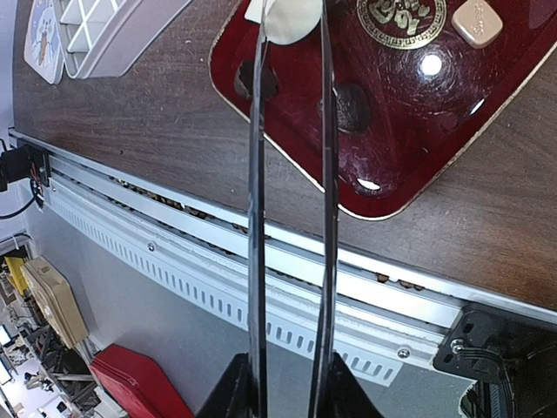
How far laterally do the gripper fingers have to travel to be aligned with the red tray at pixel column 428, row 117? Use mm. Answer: right by 85
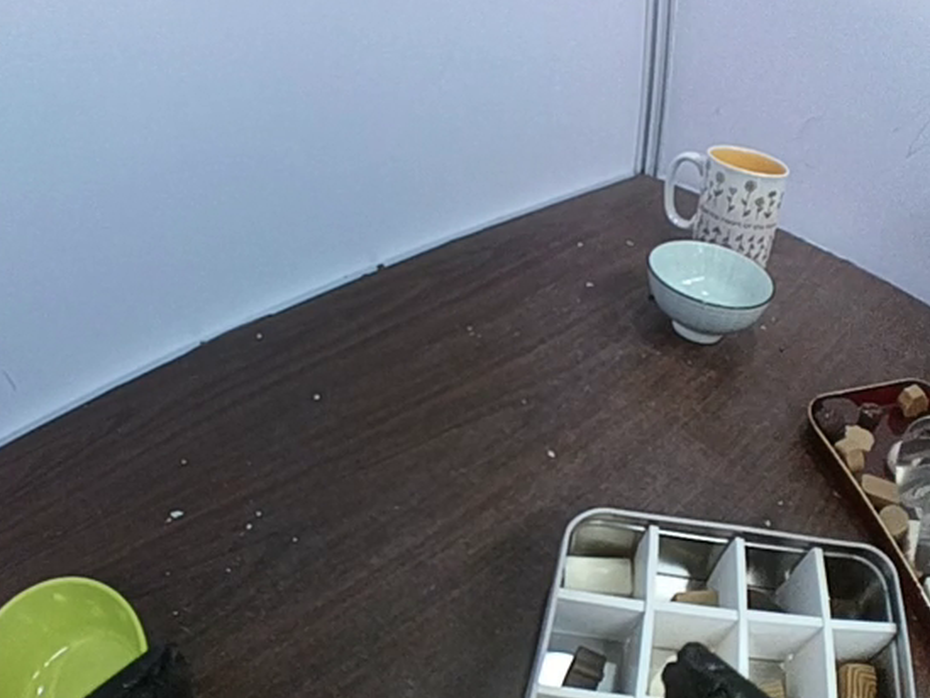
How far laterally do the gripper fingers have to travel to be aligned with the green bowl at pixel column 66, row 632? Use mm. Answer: left by 200
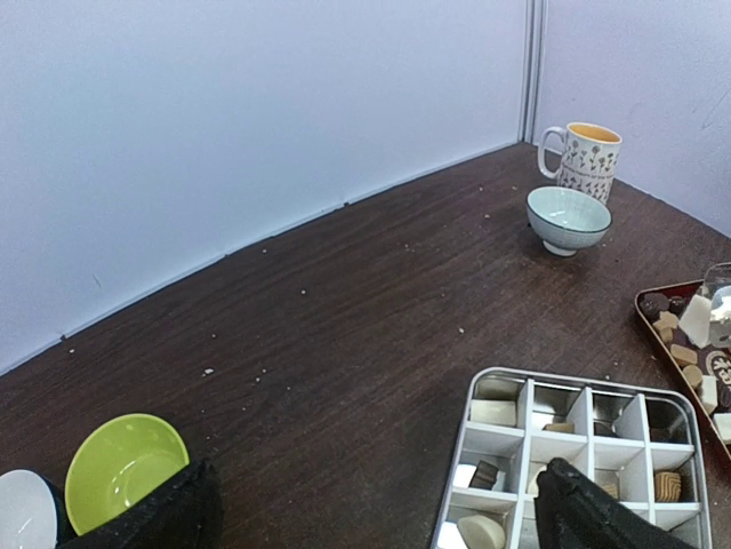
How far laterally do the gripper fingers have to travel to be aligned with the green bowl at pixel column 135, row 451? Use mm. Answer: left by 200
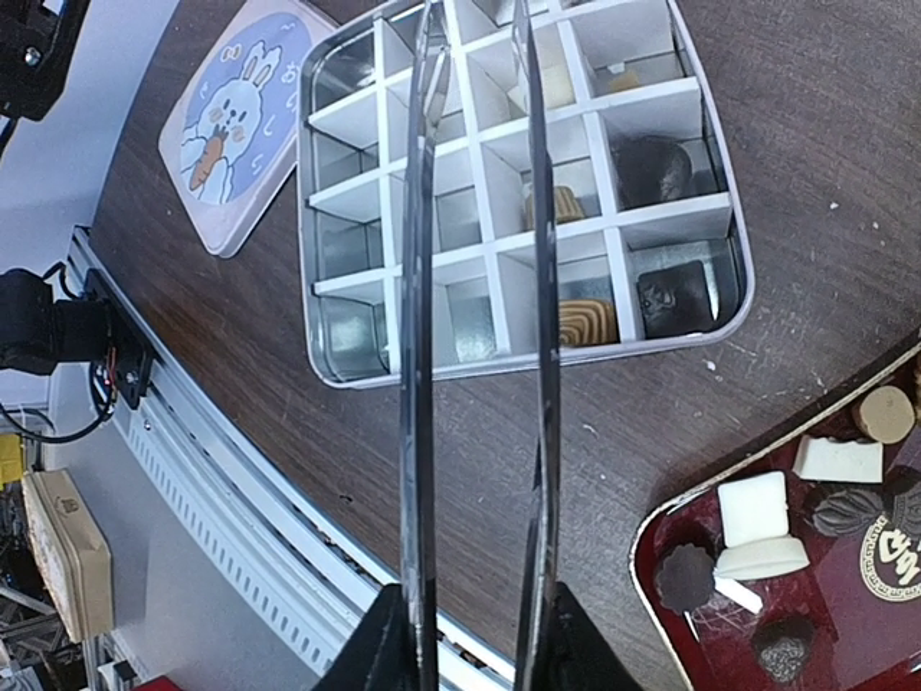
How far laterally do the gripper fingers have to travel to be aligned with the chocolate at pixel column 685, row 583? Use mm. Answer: right by 87
